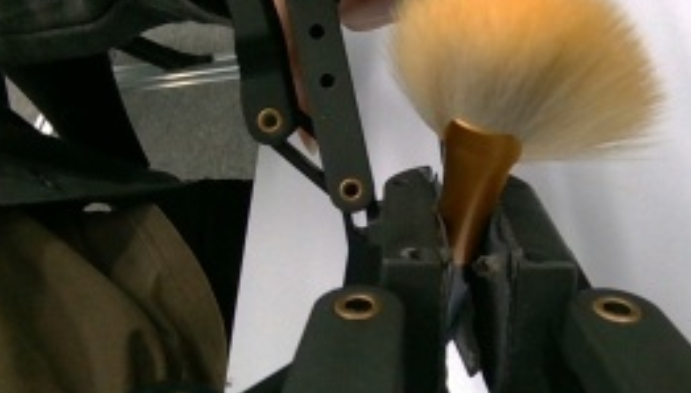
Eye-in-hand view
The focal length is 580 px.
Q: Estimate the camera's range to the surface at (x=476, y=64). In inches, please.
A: about 3.2in
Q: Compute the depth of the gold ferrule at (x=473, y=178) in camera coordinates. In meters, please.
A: about 0.088m
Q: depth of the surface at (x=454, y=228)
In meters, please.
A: about 0.094m
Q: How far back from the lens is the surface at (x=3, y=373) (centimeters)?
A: about 31.6cm
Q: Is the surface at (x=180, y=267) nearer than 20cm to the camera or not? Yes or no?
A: no
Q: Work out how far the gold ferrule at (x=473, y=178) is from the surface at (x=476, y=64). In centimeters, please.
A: about 1.8cm
